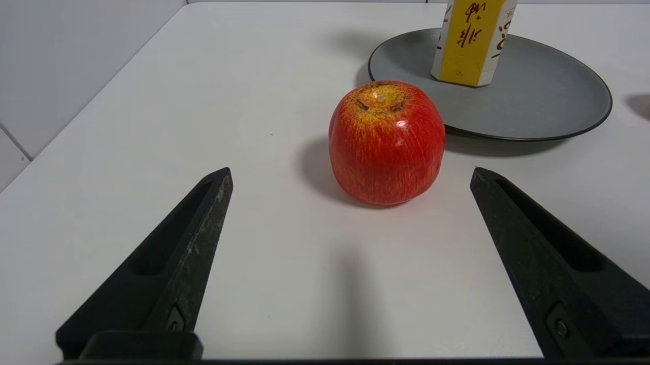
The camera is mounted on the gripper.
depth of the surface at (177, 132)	29 centimeters
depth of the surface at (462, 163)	26 centimeters
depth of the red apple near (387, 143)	19 centimeters
